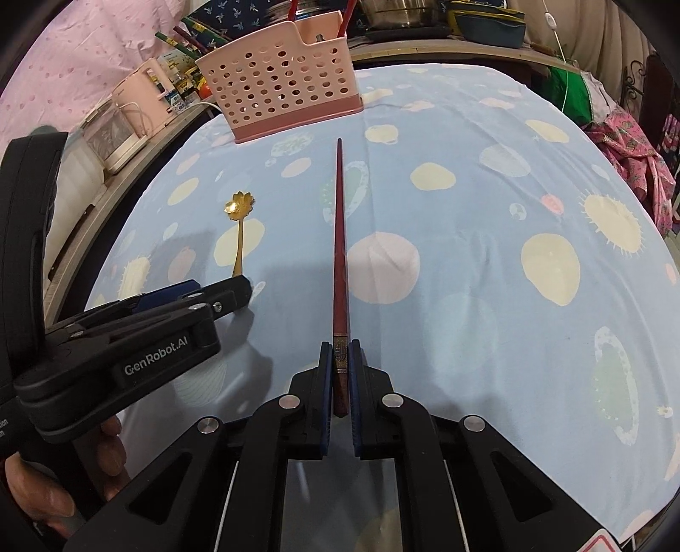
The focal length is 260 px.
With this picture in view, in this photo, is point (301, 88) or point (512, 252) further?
point (301, 88)

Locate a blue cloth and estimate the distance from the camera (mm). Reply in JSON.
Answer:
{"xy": [489, 263], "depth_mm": 130}

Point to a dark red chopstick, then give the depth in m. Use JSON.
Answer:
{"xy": [340, 238], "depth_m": 0.161}

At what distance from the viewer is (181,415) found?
12.8cm

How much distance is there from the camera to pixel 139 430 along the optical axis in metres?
0.127

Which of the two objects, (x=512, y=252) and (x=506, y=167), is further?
(x=506, y=167)

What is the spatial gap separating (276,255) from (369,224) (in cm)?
6.5

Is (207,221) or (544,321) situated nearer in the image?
(544,321)

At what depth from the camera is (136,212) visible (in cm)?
31.5

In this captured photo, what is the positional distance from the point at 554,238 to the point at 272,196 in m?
0.218

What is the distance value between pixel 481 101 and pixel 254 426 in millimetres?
378

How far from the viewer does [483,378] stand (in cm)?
10.3

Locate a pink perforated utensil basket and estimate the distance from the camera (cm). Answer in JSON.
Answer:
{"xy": [281, 91], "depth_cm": 25.1}

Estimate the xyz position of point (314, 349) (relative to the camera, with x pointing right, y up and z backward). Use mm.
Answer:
(-14, -33, -132)

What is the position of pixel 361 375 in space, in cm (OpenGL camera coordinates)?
(0.7, -3.3, -9.1)

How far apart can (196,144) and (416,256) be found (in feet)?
1.509

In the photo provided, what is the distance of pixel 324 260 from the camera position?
6.31 inches

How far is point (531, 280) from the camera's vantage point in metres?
0.118

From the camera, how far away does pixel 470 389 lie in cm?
10.2

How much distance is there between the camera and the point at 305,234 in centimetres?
17.6
